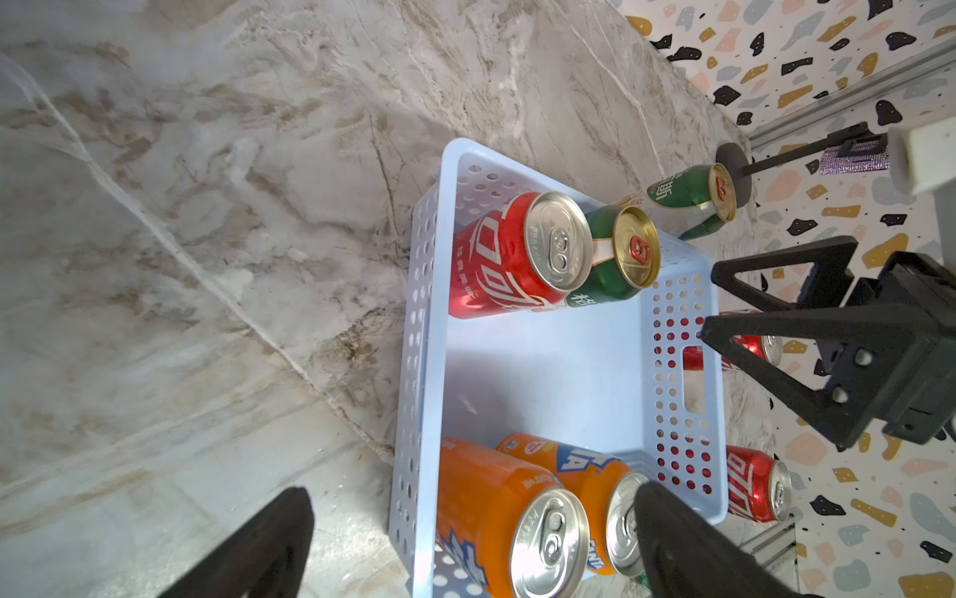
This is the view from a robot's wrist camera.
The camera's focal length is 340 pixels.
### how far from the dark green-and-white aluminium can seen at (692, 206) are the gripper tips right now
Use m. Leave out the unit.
0.329

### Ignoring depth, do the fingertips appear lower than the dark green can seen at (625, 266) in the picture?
Yes.

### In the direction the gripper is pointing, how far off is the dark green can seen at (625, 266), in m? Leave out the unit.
0.148

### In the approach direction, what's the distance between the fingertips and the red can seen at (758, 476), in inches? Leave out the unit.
6.3

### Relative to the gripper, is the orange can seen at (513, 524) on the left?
No.

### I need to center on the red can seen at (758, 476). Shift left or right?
right

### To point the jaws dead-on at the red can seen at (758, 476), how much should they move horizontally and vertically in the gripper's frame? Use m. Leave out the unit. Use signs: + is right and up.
[0.279, -0.192]

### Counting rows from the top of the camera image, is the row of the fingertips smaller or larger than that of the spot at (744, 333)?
Larger.

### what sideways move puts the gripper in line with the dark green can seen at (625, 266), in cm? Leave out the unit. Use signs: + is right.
10.2

